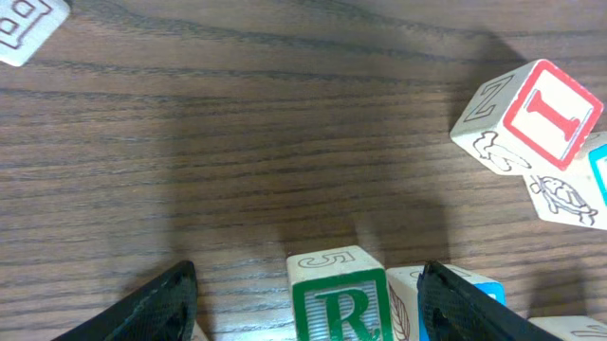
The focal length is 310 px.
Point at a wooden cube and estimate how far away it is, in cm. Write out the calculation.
Pixel: (338, 287)
Endpoints: (293, 303), (386, 291)
Size in the image = sqrt((386 - 293)^2 + (303 - 291)^2) = 94 px
True size: about 2.9 cm
Depth = focal length * true size / size in the image = 310 * 2.9 / 94 = 9.6 cm
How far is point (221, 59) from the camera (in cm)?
12.2
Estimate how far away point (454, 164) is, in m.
0.132
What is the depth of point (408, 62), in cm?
13.1
